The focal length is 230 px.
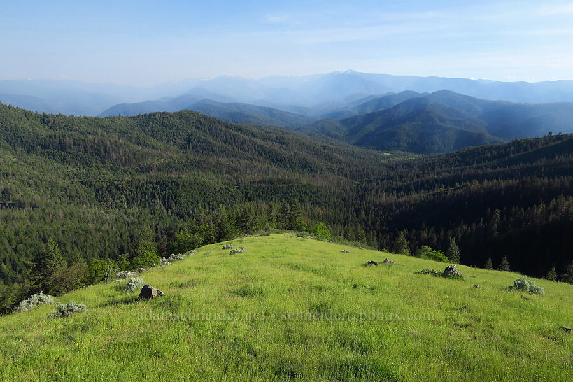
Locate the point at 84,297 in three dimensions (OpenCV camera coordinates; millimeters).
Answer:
(-13071, 6855, 15172)

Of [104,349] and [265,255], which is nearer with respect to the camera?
[104,349]

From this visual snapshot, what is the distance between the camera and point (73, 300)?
47.8ft

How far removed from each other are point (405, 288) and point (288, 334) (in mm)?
10977

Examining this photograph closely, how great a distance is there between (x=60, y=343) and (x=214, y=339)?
541 cm

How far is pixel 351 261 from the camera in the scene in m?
28.0

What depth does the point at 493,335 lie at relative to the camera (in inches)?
377

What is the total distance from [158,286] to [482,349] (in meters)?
17.8

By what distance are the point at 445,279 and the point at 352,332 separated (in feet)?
47.8

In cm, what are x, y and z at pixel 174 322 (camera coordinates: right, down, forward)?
(-480, 561, 1002)

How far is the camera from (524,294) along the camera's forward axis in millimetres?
15734

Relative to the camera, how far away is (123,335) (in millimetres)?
8898

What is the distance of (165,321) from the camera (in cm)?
1013

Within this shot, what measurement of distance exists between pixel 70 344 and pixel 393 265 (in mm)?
25841

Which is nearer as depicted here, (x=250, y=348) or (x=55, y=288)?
(x=250, y=348)

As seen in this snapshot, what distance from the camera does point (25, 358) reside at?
7.47 m

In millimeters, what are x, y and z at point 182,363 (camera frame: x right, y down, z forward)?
(-3236, 5353, 7293)

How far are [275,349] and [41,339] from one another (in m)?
8.98

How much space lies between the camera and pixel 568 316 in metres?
12.0

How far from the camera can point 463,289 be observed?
16.3 m

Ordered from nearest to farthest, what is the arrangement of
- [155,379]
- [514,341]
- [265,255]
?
[155,379] < [514,341] < [265,255]

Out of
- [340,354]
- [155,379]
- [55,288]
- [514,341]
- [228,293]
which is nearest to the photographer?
[155,379]

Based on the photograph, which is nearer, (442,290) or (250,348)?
(250,348)
